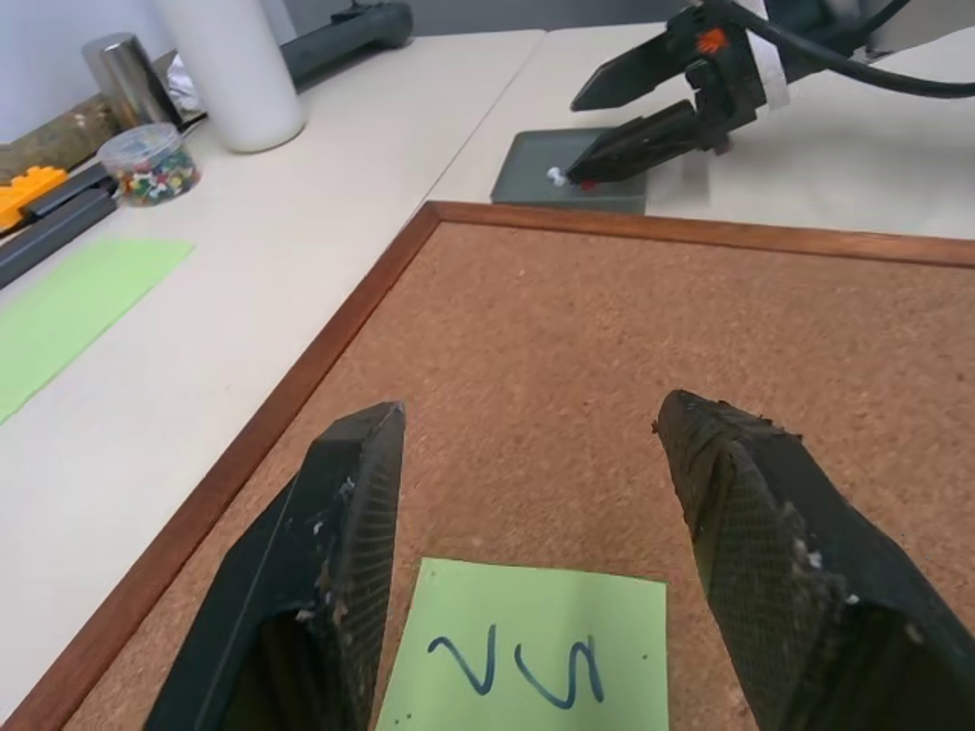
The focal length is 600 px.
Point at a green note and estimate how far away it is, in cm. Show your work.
Pixel: (527, 664)
Edges: (399, 644), (666, 644)
Apparent size = 666 - 399 = 267 px
True size ≈ 7.6 cm
Distance from the camera = focal length · true size / apparent size = 600 · 7.6 / 267 = 17.1 cm
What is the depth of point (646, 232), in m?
0.30
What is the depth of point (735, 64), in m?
0.27
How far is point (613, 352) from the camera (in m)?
0.25
